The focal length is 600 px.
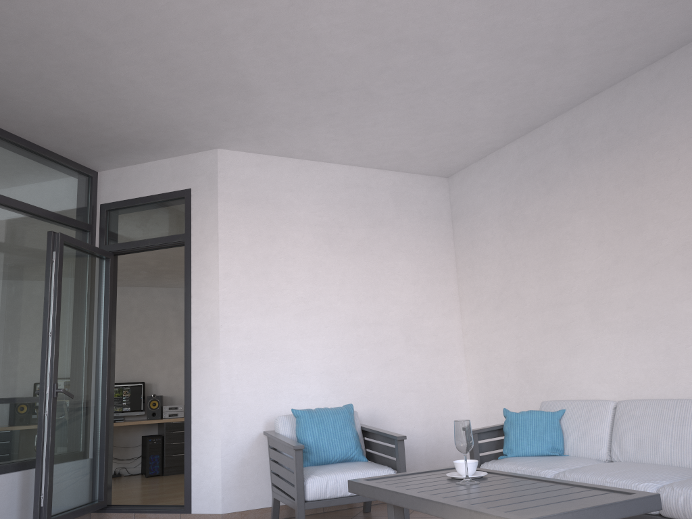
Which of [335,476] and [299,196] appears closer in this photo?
[335,476]

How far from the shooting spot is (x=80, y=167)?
16.5 ft

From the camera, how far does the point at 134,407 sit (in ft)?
27.9

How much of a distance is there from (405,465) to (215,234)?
2259 mm

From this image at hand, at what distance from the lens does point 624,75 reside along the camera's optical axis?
406cm

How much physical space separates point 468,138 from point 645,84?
55.2 inches

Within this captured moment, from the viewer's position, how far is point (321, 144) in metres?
4.93

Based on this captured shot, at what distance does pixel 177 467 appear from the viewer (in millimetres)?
8251

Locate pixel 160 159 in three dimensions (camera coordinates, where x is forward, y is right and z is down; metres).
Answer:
(5.04, -1.56, -0.84)

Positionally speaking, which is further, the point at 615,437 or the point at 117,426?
the point at 117,426

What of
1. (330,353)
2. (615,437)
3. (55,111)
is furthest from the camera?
(330,353)

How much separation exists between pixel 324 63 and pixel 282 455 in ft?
8.49

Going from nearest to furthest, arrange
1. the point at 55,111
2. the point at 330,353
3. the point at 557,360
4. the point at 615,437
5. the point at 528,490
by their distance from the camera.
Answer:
1. the point at 528,490
2. the point at 615,437
3. the point at 55,111
4. the point at 557,360
5. the point at 330,353

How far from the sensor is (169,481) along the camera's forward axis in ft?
24.9

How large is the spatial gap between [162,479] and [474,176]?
5.60 m

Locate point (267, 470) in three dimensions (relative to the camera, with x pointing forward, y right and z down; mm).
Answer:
(4517, -593, 1587)

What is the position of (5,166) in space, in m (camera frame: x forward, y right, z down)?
(4.35, -2.47, -0.67)

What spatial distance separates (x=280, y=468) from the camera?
4109 mm

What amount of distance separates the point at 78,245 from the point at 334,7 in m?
2.69

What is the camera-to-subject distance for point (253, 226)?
489cm

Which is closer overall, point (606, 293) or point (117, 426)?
point (606, 293)

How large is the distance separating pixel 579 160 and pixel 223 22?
2.73 meters

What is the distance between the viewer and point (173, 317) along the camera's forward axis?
9.20 metres
